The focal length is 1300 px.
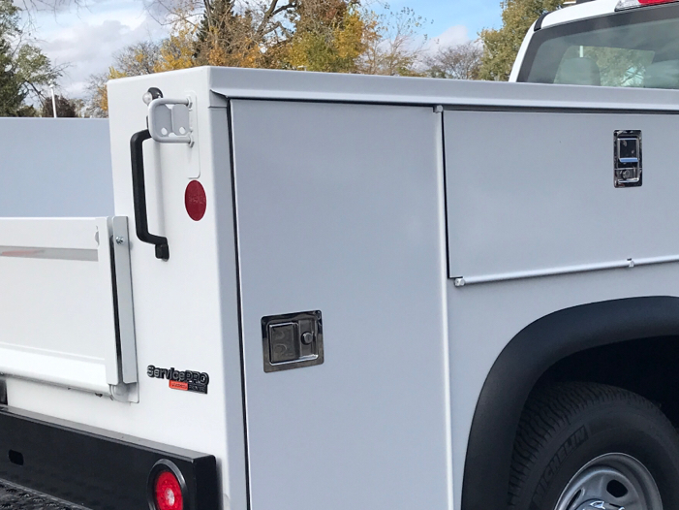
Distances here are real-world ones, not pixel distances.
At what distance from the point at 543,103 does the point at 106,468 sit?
1.43 m

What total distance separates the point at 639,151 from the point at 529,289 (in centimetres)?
58

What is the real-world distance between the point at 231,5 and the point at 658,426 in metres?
32.4

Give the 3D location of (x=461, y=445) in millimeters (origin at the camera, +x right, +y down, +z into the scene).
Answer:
(307, 480, 3253)

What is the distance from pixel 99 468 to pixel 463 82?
1.30 meters

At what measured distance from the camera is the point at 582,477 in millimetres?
3584

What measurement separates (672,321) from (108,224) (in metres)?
1.62

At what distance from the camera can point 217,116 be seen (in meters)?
2.82

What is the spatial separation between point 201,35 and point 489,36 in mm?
15692

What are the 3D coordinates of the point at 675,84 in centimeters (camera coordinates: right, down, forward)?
(139, -71, 533)

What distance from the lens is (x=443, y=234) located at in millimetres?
3188

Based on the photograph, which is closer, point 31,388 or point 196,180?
point 196,180

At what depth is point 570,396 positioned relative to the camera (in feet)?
11.7

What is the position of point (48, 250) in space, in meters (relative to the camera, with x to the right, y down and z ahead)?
(-0.73, -0.01, 3.44)

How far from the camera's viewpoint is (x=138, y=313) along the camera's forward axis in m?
3.12

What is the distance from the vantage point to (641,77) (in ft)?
18.0

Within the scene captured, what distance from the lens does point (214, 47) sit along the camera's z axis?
102 feet

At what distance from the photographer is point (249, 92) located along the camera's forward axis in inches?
112

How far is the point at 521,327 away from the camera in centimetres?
337
